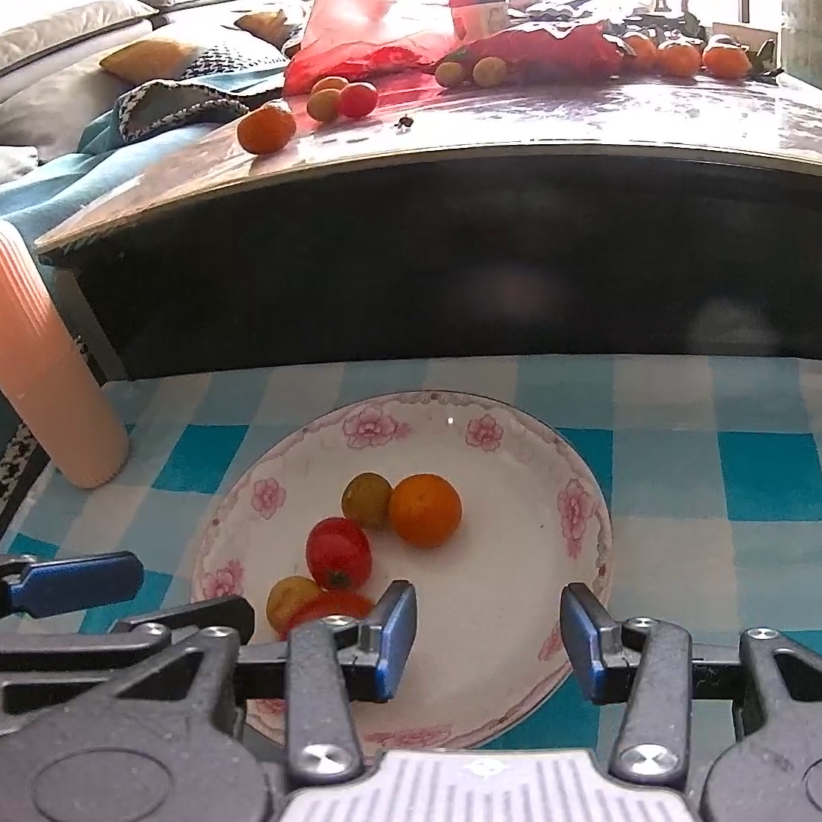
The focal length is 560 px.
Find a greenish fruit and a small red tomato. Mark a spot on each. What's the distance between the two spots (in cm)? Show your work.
Greenish fruit: at (368, 499), depth ≈ 24.5 cm
Small red tomato: at (338, 554), depth ≈ 22.3 cm
Offset across the image ≈ 2.3 cm
Depth offset = 24.5 − 22.3 = 2.2 cm
Total distance = √(offset across the image² + depth offset²) = √(2.3² + 2.2²) = 3.2 cm
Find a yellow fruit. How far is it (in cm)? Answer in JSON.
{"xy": [290, 600], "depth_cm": 21.4}
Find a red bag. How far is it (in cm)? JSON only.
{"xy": [364, 33], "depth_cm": 51.2}
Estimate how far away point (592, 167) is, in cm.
22.1
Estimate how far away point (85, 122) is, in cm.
73.6
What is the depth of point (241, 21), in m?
1.117
